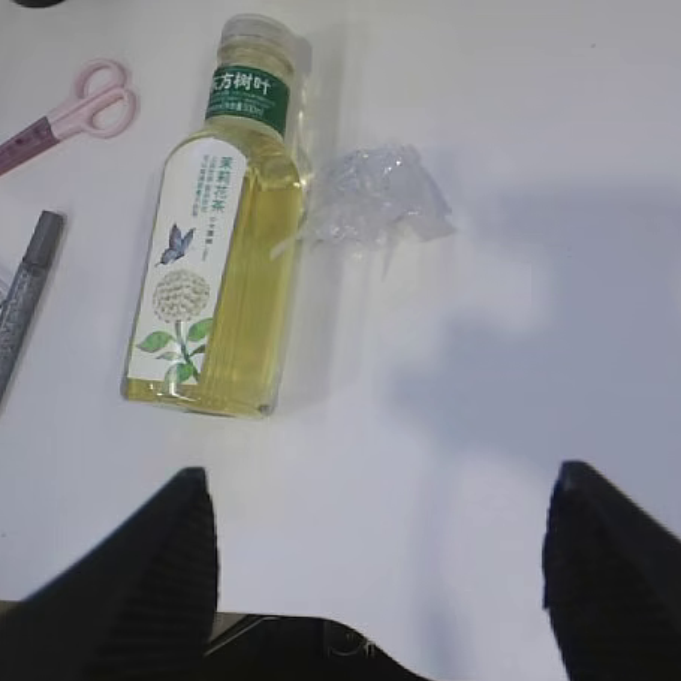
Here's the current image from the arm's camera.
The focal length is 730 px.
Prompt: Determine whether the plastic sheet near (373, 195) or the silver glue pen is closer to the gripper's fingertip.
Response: the plastic sheet

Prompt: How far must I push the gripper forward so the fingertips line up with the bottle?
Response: 8.7 in

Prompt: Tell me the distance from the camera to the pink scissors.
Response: 17.8 in

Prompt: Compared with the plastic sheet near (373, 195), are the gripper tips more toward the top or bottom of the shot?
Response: bottom

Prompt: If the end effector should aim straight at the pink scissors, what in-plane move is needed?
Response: 7.5 in left, 0.1 in up

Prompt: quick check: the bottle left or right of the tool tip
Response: left

